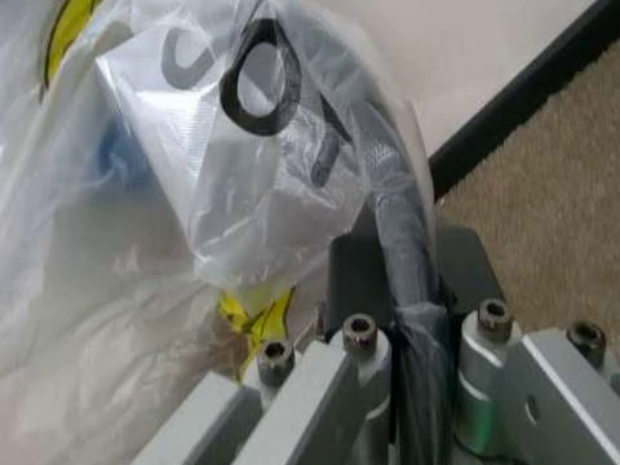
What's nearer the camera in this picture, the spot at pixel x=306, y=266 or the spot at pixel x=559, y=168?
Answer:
the spot at pixel x=306, y=266
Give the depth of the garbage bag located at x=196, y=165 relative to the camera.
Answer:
14.2 centimeters
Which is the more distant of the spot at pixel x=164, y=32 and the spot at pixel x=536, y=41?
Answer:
the spot at pixel x=536, y=41
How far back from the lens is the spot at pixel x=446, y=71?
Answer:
42.6 centimeters
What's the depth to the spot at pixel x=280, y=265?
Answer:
15.0 centimeters
